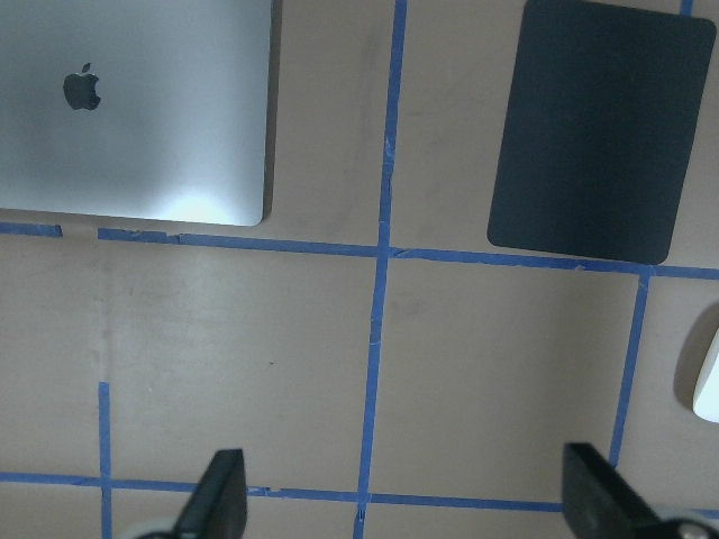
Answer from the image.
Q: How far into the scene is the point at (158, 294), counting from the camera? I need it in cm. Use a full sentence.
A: The camera sees the point at (158, 294) at a depth of 46.6 cm.
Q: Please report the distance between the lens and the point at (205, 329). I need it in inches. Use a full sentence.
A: Relative to the camera, the point at (205, 329) sits at a depth of 18.6 in.
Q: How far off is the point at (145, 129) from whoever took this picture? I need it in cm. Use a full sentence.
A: The camera is separated from the point at (145, 129) by 43.4 cm.
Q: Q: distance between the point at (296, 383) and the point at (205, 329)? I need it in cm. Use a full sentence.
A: The distance from the point at (296, 383) to the point at (205, 329) is 9.7 cm.
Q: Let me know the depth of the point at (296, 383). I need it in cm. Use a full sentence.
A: In this image, the depth of the point at (296, 383) is roughly 48.3 cm.
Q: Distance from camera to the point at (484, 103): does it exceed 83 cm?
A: Nope
